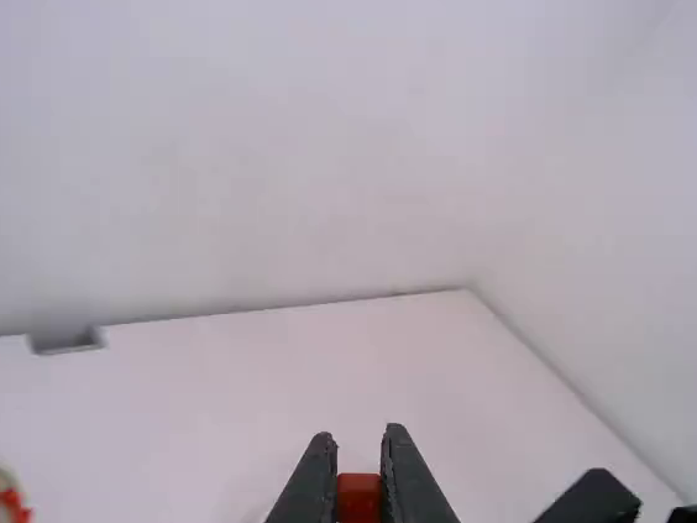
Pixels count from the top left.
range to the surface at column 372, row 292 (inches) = 33.7
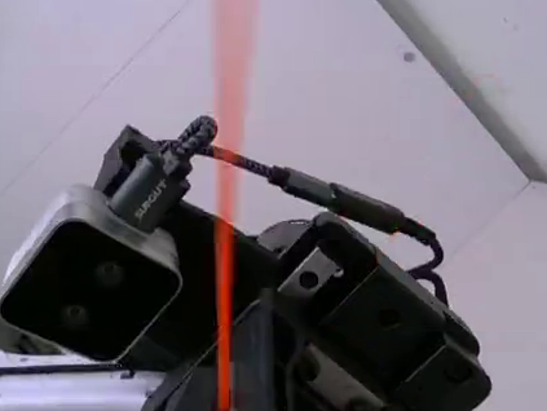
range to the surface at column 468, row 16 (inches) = 28.3
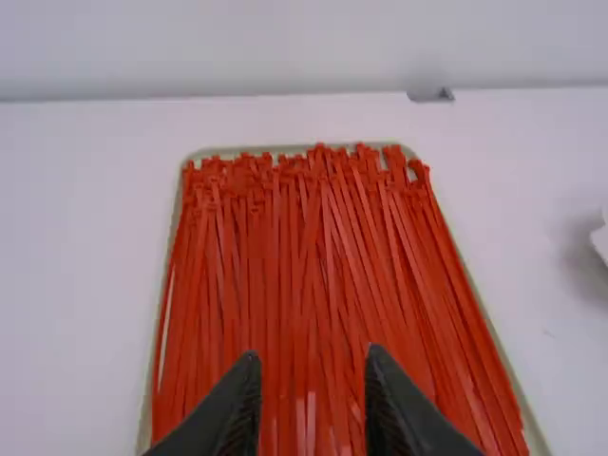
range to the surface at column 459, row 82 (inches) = 22.0
